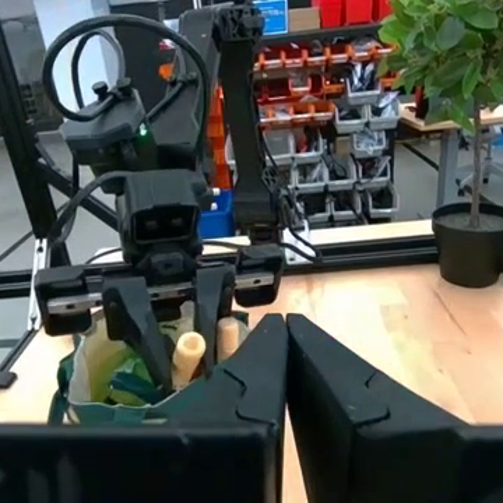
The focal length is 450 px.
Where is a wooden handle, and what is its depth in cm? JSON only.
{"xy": [193, 344], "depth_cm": 28.6}
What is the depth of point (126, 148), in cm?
34.6
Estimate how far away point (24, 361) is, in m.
0.632
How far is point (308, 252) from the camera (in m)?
0.776
